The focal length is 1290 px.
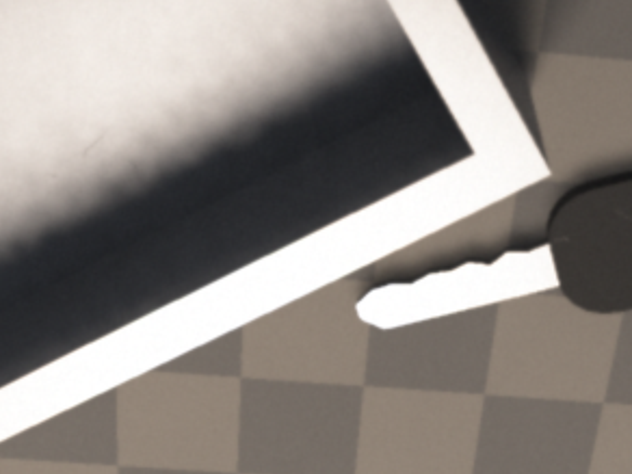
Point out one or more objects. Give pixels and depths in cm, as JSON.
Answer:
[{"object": "key", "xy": [574, 256], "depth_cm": 19.5}]

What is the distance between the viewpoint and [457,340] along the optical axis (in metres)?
0.207

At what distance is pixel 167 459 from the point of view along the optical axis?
0.726ft

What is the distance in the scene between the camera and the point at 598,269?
196 millimetres

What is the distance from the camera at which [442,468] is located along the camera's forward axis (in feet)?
0.721

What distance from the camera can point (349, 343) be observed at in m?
0.208

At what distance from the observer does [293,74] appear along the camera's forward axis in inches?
7.20

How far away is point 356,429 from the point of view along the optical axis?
0.216 metres
